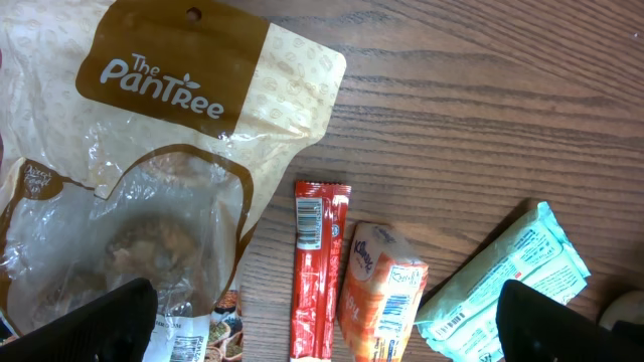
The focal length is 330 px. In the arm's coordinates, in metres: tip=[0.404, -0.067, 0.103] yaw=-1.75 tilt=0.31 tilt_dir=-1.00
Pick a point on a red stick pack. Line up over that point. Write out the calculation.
Red stick pack: pixel (320, 197)
Going straight down, the gripper lands at: (279, 194)
Gap right in the picture ≈ 0.023 m
Gap up in the picture ≈ -0.001 m
Picture right, in the arm's axes = (cos(yaw), sin(yaw)) = (cos(-1.75), sin(-1.75)) = (-0.178, -0.984)
Picture up, in the arm's axes = (-sin(yaw), cos(yaw)) = (0.984, -0.178)
Move = gap right · picture right + gap up · picture up = 0.023 · (-0.178, -0.984) + (-0.001) · (0.984, -0.178) = (-0.005, -0.022) m
New position = tip + move = (0.404, -0.067) + (-0.005, -0.022) = (0.399, -0.089) m
Distance to move = √((-0.005)² + (-0.022)²) = 0.023 m
Lined up before moving (within 0.02 m)? 0.023 ≥ 0.02, so no
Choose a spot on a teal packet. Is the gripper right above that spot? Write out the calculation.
Teal packet: pixel (530, 256)
Going straight down, the gripper lands at: (279, 194)
Gap right in the picture ≈ 0.168 m
Gap up in the picture ≈ -0.049 m
Picture right, in the arm's axes = (cos(yaw), sin(yaw)) = (cos(-1.75), sin(-1.75)) = (-0.178, -0.984)
Picture up, in the arm's axes = (-sin(yaw), cos(yaw)) = (0.984, -0.178)
Move = gap right · picture right + gap up · picture up = 0.168 · (-0.178, -0.984) + (-0.049) · (0.984, -0.178) = (-0.078, -0.157) m
New position = tip + move = (0.404, -0.067) + (-0.078, -0.157) = (0.326, -0.224) m
Distance to move = √((-0.078)² + (-0.157)²) = 0.175 m
Lined up (within 0.02 m)? 0.175 ≥ 0.02, so no
